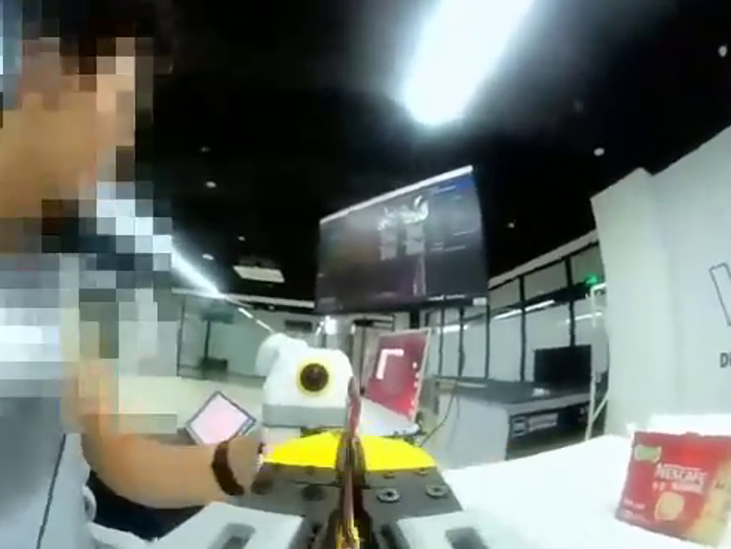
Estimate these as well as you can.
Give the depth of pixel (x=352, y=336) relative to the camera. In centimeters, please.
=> 621
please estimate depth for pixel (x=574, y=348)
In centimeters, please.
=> 268
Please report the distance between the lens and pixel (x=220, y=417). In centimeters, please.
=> 88
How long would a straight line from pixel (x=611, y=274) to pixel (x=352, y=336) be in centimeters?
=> 490
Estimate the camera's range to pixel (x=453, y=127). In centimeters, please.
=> 204
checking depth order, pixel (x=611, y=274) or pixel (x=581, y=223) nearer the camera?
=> pixel (x=611, y=274)
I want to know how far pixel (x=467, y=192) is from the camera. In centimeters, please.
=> 73
